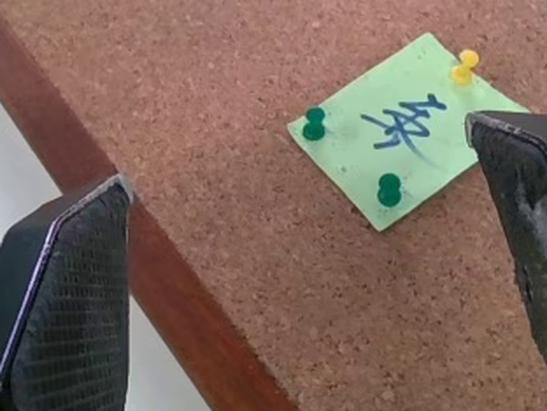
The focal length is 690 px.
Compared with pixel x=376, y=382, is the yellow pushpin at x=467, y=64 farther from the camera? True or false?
True.
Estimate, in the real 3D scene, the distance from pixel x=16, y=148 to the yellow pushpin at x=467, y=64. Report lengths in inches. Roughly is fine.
Around 7 in.
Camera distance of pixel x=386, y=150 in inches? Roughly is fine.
Around 10 in.
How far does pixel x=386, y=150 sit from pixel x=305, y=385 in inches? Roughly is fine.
Around 3 in.
